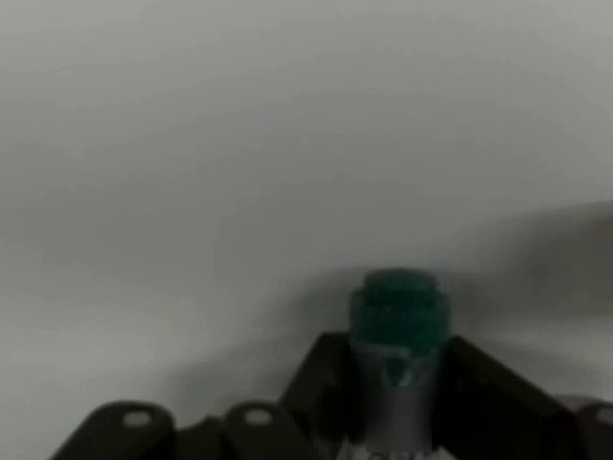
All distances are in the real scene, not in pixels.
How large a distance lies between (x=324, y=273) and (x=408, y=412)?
3.4 centimetres

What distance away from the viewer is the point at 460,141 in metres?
0.162

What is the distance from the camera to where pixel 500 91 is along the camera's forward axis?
0.161 metres

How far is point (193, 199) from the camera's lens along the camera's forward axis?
0.527 ft

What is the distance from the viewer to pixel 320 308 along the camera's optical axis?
16.7 centimetres

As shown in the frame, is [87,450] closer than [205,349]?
Yes

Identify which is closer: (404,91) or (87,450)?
(87,450)

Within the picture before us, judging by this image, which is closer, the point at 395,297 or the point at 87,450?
the point at 87,450

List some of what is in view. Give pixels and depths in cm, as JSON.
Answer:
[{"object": "dark green marker", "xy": [399, 316], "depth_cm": 15.0}]

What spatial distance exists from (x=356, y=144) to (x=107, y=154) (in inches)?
1.98

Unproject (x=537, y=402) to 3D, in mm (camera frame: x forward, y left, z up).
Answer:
(131, -38, -29)

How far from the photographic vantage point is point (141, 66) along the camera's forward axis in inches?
6.10

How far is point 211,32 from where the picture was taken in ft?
0.508

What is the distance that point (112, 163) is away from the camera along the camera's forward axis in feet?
0.518

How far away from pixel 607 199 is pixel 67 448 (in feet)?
0.386

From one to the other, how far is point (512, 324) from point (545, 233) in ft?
0.067

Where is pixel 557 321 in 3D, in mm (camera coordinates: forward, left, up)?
(171, -53, -20)

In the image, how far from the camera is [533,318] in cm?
17.1
